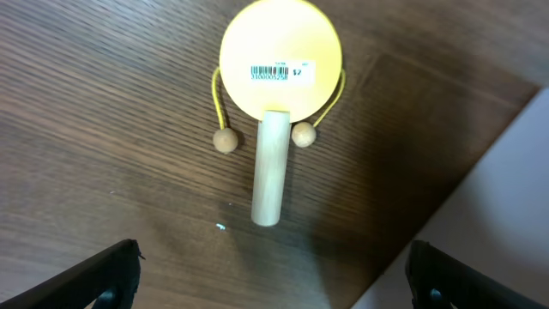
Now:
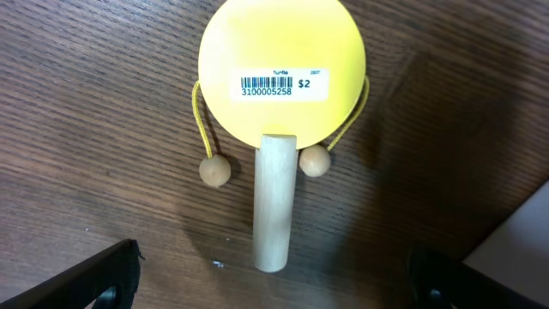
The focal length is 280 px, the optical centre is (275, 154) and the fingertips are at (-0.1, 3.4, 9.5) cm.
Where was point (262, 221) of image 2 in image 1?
[261, 180]
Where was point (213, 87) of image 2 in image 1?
[230, 72]
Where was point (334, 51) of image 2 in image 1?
[319, 49]
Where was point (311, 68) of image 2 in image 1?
[302, 61]
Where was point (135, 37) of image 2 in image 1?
[171, 33]
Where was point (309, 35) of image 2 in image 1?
[301, 37]
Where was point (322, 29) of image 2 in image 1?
[311, 33]
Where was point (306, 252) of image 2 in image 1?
[295, 218]
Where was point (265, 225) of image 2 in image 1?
[263, 183]
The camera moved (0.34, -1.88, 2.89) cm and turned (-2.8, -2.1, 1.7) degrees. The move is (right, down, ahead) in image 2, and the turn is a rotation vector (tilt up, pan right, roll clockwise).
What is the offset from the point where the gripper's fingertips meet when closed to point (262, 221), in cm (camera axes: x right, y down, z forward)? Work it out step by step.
Match in image 1: (261, 180)
Lens distortion: small
With the camera's turn undone = (261, 180) rotated by (2.8, 2.1, -1.7) degrees = (272, 166)
Parallax in y = 166 - 221 = -55 px
Pixels from centre = 166 - 154 = 12 px
Depth = (focal length × move down - pixels from centre × move ahead) / parallax = (280 × (-1.88) - 12 × 2.89) / (-55) = (-526.4 - 34.68) / (-55) = -561.08 / (-55) = 10.2 cm
Right of the camera = (x - centre x) × depth / focal length = (262 - 275) × 10.2 / 280 = -0.5 cm
Down from the camera = (y - centre y) × depth / focal length = (221 - 154) × 10.2 / 280 = 2.4 cm
From the fingertips = (right, down, depth) - fingertips = (-0.5, 2.4, 10.2) - (-0.1, 3.4, 9.5) = (-0.4, -1.0, 0.7) cm
Would closing now pinch that exact spot? maybe
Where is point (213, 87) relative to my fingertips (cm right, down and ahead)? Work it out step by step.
Match in image 1: (230, 72)
Lens distortion: small
With the camera's turn undone = (230, 72) rotated by (2.8, 2.1, -1.7) degrees = (237, 59)
Parallax in y = 59 - 87 = -28 px
Pixels from centre = 59 - 154 = -95 px
Depth = (focal length × move down - pixels from centre × move ahead) / parallax = (280 × (-1.88) - (-95) × 2.89) / (-28) = (-526.4 - (-274.55)) / (-28) = -251.85 / (-28) = 9.0 cm
Right of the camera = (x - centre x) × depth / focal length = (213 - 275) × 9.0 / 280 = -2.0 cm
Down from the camera = (y - centre y) × depth / focal length = (87 - 154) × 9.0 / 280 = -2.2 cm
From the fingertips = (right, down, depth) - fingertips = (-2.0, -2.2, 9.0) - (-0.1, 3.4, 9.5) = (-1.9, -5.6, -0.5) cm
Would closing now pinch that exact spot? no
